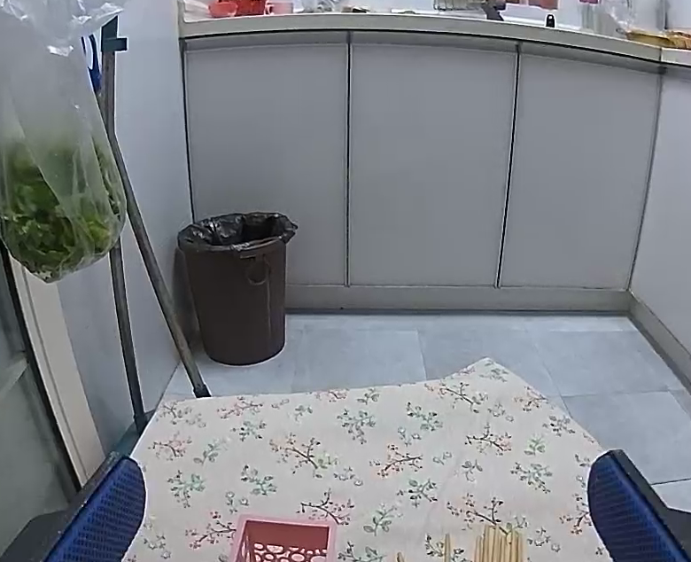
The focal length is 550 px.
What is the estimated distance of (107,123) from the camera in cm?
67.4

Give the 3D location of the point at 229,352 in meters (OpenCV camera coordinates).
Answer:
(-0.273, 0.166, 1.263)

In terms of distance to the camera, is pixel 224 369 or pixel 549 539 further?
pixel 224 369

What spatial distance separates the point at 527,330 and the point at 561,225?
0.974 feet

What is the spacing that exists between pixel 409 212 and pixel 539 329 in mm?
475

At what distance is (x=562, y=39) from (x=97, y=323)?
46.60 inches

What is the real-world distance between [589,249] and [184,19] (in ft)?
3.966

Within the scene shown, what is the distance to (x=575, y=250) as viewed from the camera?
1.401m

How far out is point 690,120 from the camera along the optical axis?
3.531ft

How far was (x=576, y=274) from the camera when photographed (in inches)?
56.21

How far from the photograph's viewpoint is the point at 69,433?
523 mm

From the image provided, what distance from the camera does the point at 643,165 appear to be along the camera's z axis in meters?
1.288

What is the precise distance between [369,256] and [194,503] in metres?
0.967

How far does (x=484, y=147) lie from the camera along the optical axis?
51.00 inches

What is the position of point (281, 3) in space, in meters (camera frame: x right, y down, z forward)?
(-0.214, -0.897, 1.595)

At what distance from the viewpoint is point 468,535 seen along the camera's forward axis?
0.493 meters

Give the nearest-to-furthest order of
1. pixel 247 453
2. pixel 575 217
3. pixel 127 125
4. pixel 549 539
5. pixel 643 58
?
pixel 549 539, pixel 247 453, pixel 127 125, pixel 643 58, pixel 575 217

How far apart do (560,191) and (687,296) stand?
1.396 feet

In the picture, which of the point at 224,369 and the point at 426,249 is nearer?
the point at 224,369

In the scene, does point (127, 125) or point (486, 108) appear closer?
point (127, 125)

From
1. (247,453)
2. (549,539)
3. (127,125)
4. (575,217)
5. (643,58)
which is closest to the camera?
(549,539)

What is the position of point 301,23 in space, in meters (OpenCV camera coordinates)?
(-0.106, -0.599, 1.171)

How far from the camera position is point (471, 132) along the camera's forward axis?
128.1 cm
